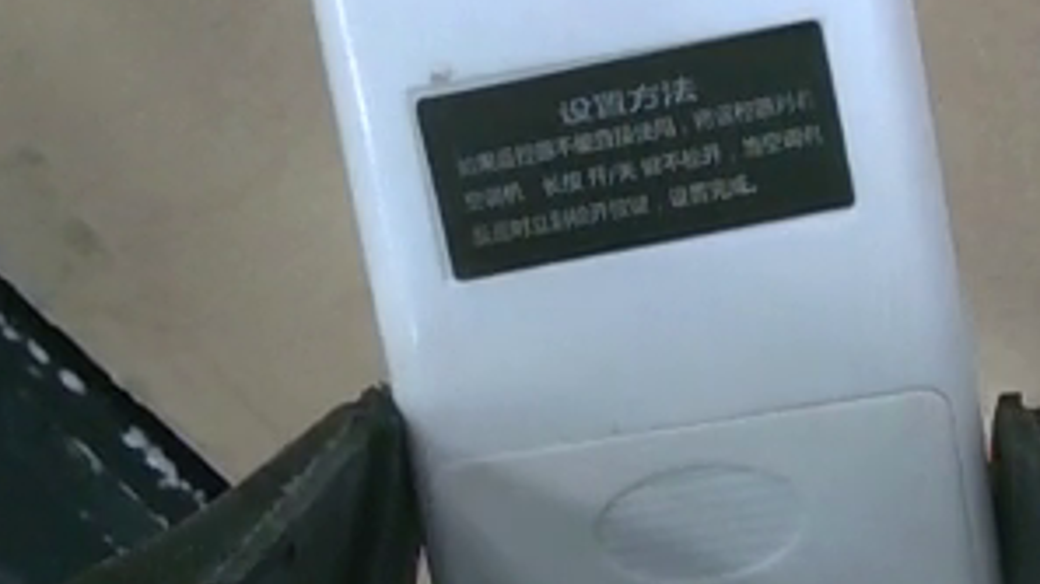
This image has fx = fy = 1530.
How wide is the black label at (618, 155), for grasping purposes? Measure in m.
0.016m.
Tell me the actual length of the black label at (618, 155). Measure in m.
0.036m.
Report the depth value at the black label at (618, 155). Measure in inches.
5.3in.
